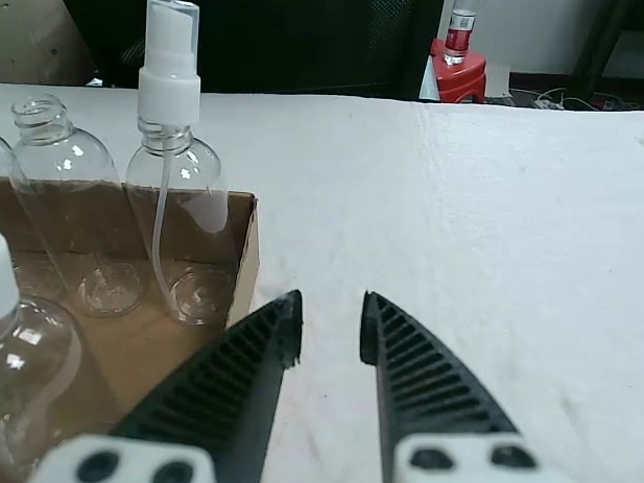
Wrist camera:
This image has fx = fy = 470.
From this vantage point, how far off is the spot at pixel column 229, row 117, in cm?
51.4 centimetres

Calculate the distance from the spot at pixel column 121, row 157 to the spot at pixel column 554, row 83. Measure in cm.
202.3 centimetres

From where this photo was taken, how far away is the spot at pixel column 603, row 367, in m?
0.292 metres

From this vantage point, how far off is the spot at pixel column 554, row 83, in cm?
199.8 centimetres

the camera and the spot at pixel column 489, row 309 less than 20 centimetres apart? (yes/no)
no

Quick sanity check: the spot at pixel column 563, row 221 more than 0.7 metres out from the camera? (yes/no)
no

